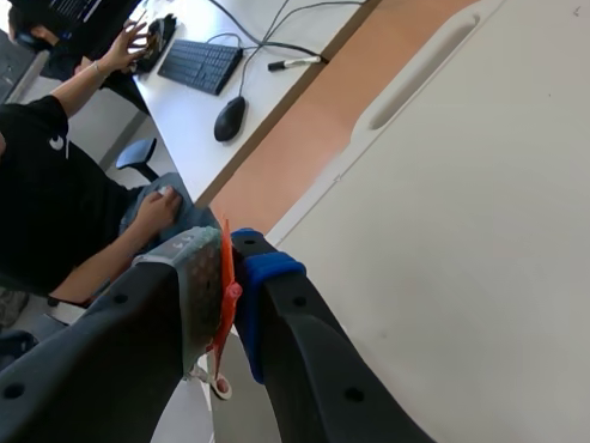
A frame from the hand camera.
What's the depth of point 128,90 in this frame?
239.0 cm.
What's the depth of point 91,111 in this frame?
306.5 cm.
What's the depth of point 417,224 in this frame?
28.9 cm.
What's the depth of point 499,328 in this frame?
23.2 cm.
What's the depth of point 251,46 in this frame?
101.5 cm.
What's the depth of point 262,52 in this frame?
97.2 cm.
